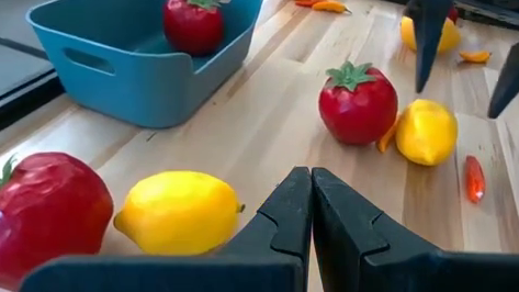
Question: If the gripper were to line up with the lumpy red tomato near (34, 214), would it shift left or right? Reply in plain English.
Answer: Should be left.

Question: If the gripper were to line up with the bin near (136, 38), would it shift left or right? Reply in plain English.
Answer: Should be left.

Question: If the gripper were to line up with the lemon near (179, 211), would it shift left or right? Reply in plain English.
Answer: Should be left.

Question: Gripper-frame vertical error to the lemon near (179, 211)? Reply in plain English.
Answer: It's 5.6 cm down in the gripper's frame.

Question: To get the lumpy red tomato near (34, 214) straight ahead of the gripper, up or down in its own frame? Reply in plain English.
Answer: Move the gripper down.

